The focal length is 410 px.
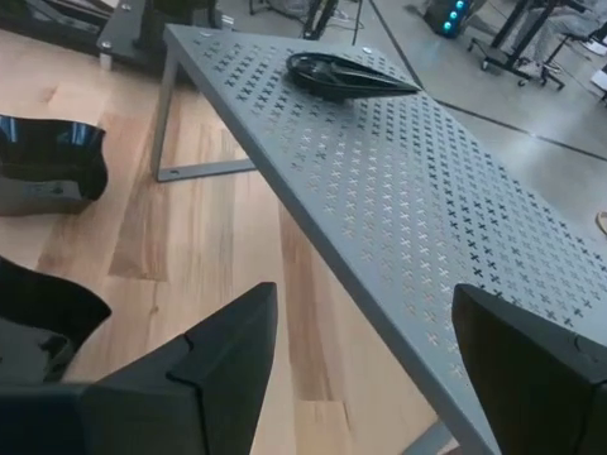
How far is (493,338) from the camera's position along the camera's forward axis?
82 millimetres

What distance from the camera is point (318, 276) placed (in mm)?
370

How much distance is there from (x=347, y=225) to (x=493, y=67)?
510.0 cm

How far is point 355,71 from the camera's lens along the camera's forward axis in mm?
306

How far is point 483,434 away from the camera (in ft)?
0.501

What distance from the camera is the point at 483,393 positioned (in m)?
0.087

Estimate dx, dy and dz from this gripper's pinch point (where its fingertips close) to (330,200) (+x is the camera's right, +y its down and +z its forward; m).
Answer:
(-0.002, -0.034, 0.112)

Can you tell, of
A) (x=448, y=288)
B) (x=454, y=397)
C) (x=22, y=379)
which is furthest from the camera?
(x=22, y=379)

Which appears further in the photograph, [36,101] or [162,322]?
[36,101]

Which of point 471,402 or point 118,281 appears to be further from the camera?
point 118,281

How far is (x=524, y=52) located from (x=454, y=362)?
5.514 meters

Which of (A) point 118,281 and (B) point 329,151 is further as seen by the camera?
(A) point 118,281

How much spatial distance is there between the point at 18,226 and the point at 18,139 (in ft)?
0.258

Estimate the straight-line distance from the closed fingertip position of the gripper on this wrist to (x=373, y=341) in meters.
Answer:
0.248

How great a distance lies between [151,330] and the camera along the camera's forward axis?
28.4 cm

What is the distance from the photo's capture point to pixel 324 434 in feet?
0.898

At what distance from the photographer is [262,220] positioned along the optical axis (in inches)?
15.51

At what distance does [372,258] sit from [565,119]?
4949mm

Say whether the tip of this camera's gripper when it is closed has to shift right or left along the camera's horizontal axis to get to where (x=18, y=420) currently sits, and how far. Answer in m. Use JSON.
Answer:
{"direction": "left", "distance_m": 0.043}

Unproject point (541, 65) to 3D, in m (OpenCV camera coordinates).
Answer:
(2.953, -2.013, 4.913)

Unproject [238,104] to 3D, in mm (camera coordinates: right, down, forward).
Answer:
(-39, -75, 253)

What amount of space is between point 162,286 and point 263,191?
0.503ft

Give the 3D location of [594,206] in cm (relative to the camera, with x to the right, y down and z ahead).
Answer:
(215.9, -15.5, 290.3)

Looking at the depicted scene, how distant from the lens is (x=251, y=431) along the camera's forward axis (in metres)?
0.085

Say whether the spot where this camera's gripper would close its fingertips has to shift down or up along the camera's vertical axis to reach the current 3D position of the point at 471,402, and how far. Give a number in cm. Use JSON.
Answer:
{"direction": "down", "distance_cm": 5.1}

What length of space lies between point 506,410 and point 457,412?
3.52 inches

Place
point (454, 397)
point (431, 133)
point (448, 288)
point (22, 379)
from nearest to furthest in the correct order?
point (454, 397) < point (448, 288) < point (22, 379) < point (431, 133)
